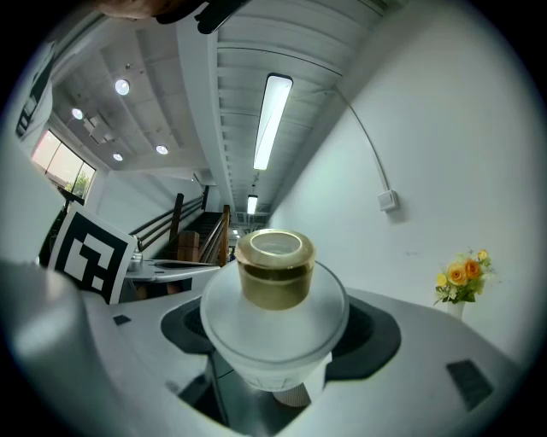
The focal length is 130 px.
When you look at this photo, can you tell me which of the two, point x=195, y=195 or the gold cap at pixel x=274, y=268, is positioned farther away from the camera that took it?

point x=195, y=195

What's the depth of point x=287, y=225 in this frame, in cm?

roughly 234.2 cm

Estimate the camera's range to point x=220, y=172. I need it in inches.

roughly 79.3 in

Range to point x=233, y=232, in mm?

roughly 4922 mm

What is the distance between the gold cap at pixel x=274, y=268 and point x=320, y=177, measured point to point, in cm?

roughly 139.9 cm

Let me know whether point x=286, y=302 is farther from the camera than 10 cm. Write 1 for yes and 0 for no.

0

